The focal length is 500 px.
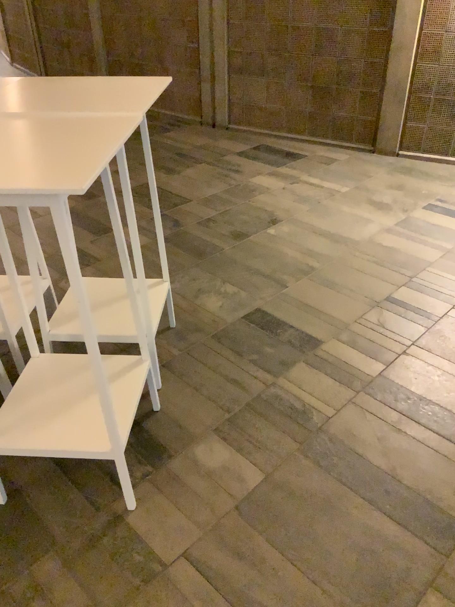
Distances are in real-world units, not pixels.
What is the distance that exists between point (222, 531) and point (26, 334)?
42.4 inches

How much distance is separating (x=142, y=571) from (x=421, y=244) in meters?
2.64

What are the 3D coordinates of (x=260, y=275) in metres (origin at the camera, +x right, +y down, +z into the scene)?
(0.21, -0.13, 3.04)

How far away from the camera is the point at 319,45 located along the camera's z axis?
4.70 meters

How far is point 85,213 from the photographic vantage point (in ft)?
12.5

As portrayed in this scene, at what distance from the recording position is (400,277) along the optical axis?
9.78 feet

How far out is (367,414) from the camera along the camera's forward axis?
207 cm

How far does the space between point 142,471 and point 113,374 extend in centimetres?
37

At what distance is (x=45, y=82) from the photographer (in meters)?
1.95

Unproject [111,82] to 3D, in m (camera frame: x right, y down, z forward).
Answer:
(-0.44, -0.82, 1.93)

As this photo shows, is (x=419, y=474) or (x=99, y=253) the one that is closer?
(x=419, y=474)

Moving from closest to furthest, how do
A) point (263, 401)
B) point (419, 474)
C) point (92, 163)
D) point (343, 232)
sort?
1. point (92, 163)
2. point (419, 474)
3. point (263, 401)
4. point (343, 232)

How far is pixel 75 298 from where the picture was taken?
1.31 metres

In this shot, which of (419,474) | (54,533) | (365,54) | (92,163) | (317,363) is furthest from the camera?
(365,54)

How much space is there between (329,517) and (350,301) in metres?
1.35

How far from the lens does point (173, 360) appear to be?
2395 mm

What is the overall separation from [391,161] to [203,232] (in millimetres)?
2201

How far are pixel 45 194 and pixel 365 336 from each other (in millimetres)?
1842

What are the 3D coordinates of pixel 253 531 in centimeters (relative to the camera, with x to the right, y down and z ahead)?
(9, 77, 165)

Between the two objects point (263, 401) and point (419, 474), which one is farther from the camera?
point (263, 401)

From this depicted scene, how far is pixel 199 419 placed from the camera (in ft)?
6.80

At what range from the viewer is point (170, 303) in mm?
2553

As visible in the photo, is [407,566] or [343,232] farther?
[343,232]
